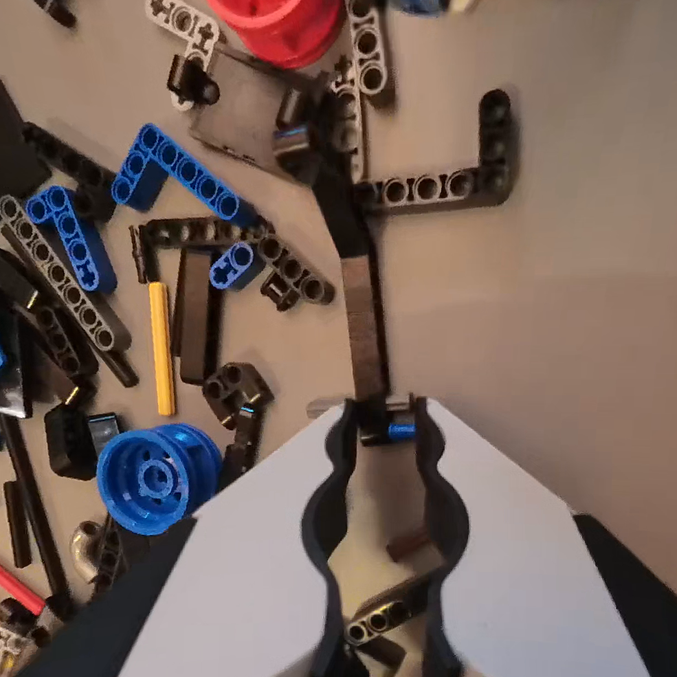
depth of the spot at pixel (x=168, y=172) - 6.6 in
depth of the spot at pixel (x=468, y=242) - 5.9 in
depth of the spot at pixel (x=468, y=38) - 6.0 in
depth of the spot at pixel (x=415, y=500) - 5.9 in
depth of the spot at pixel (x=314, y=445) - 4.4 in
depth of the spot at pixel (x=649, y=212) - 5.3 in
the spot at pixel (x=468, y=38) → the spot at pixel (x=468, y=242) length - 1.8 in
